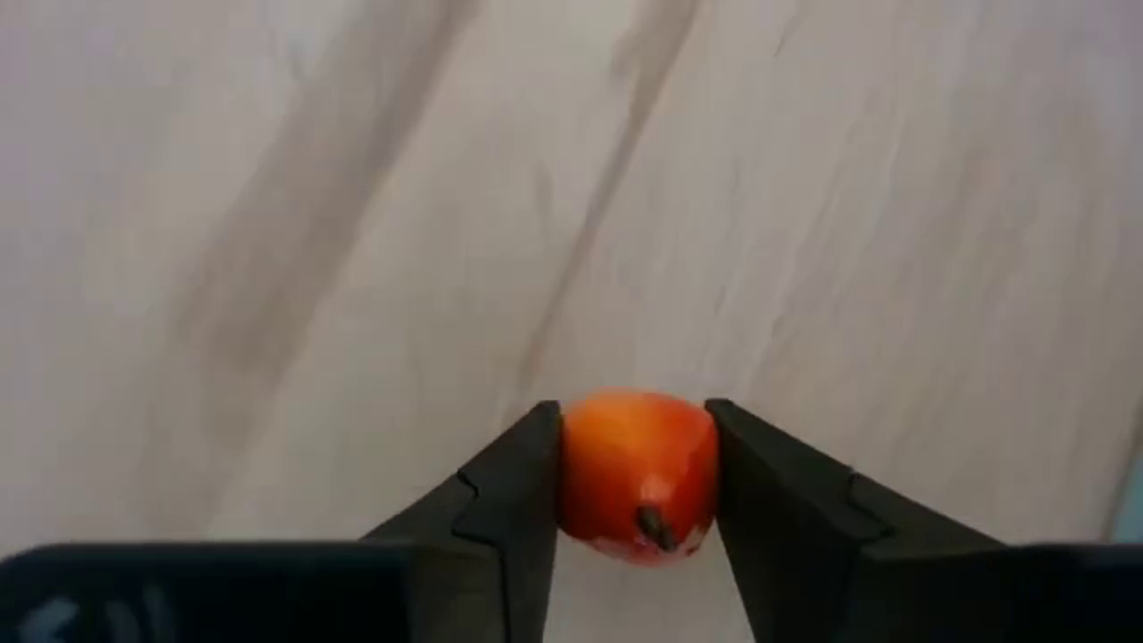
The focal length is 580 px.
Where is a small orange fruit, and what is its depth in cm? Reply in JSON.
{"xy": [640, 474], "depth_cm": 8.4}
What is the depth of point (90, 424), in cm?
11.6
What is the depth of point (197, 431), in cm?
11.8
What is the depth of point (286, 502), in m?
0.118
